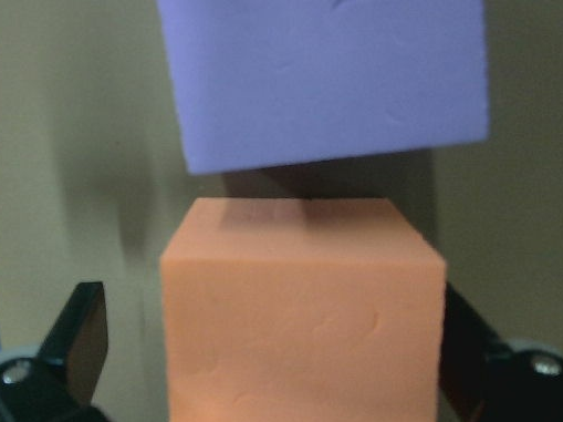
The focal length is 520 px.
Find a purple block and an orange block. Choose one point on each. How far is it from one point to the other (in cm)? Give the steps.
Purple block: pixel (323, 29), depth: about 9.9 cm
Orange block: pixel (304, 306), depth: about 11.3 cm
Gap across the image: about 5.7 cm
Depth gap = 11.3 - 9.9 = 1.4 cm
Total distance = sqrt(gap across the image^2 + depth gap^2) = sqrt(5.7^2 + 1.4^2) = 5.9 cm
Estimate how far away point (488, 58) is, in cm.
15.6
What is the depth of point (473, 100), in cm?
9.9
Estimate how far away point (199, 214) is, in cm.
15.1
